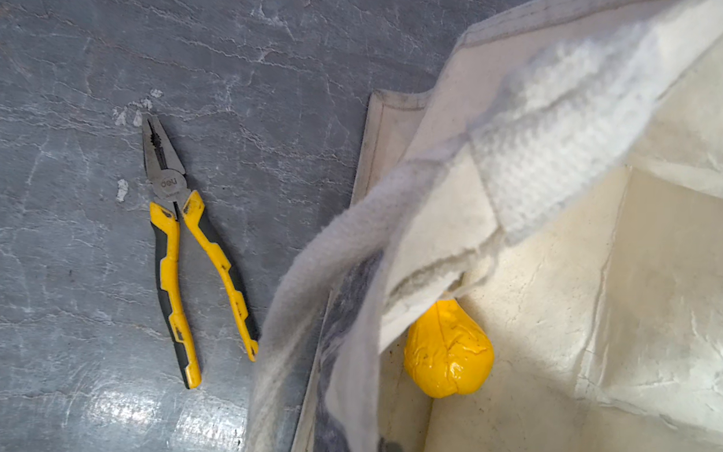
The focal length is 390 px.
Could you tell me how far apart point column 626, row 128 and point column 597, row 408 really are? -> Approximately 0.290 metres.
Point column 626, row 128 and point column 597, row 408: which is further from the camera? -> Point column 597, row 408.
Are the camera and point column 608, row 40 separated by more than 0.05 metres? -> Yes.
